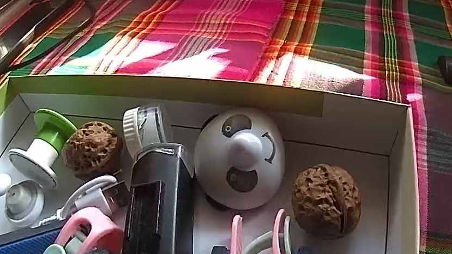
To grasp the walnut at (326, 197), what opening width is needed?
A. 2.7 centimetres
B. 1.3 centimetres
A
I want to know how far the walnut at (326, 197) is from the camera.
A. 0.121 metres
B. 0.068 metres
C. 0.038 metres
A
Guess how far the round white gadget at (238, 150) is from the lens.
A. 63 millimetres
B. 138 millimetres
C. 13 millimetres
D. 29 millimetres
B
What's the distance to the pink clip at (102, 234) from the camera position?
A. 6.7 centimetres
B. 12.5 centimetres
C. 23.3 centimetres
B
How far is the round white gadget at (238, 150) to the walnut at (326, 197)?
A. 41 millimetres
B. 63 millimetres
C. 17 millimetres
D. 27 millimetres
A
